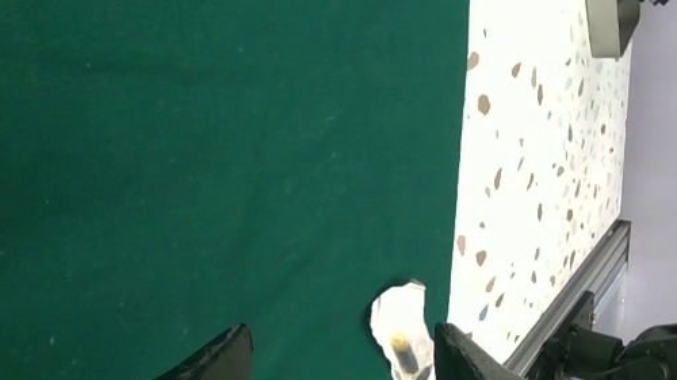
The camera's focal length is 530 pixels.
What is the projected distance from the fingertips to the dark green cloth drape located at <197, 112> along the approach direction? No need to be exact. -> 10 centimeters.
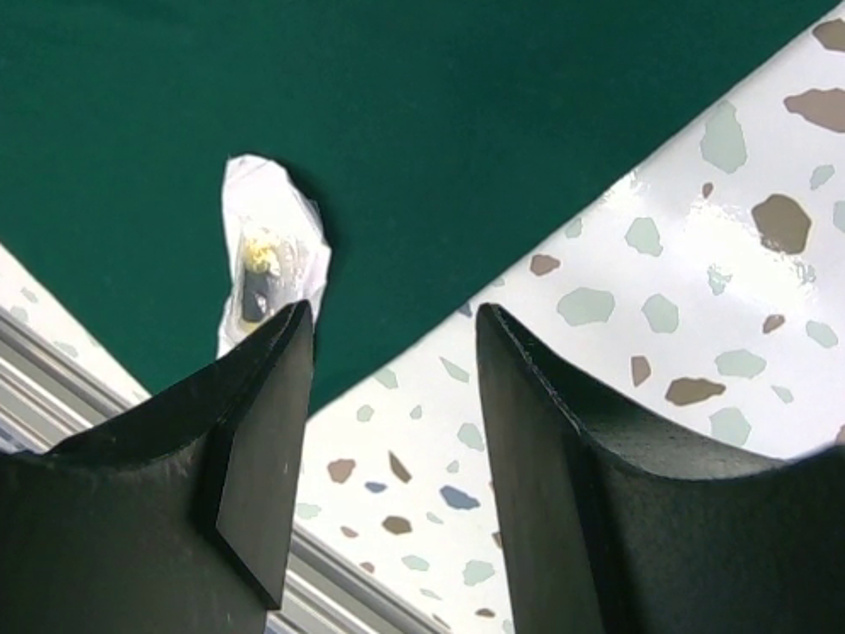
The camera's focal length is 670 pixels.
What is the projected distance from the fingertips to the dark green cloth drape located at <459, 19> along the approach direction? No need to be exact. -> 11 centimeters.
